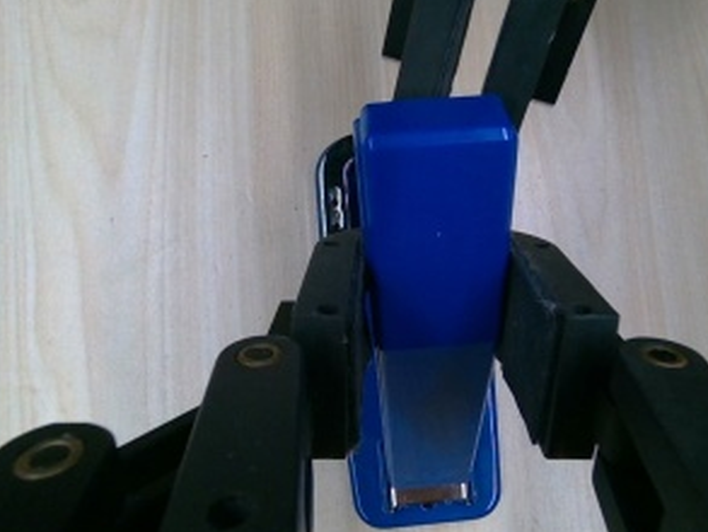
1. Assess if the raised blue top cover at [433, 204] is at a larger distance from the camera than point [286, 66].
no
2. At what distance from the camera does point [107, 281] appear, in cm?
approximately 19.7 centimetres
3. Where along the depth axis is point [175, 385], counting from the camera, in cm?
approximately 18.8 centimetres
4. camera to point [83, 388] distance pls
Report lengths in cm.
approximately 19.0 centimetres
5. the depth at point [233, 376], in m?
approximately 0.067 metres
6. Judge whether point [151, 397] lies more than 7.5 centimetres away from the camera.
yes
